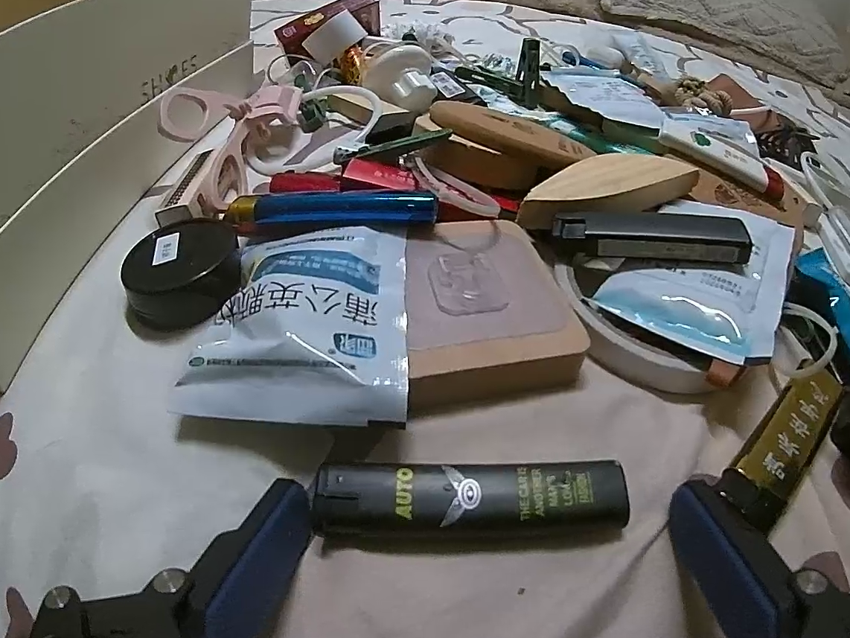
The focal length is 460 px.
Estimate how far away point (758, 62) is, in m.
0.696
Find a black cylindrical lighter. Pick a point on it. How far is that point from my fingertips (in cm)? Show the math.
Where the fingertips would meet: pixel (485, 478), depth ≈ 13.1 cm
Black cylindrical lighter: pixel (538, 497), depth ≈ 10.5 cm
Forward = object depth - fingertip depth = 10.5 - 13.1 = -2.6 cm
Right of the fingertips ≈ 1.2 cm
Down from the fingertips ≈ -0.2 cm
Total distance = sqrt(forward^2 + right^2 + down^2) = sqrt((-2.6)^2 + 1.2^2 + (-0.2)^2) = 2.9 cm
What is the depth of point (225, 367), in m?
0.110
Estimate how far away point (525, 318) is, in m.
0.140
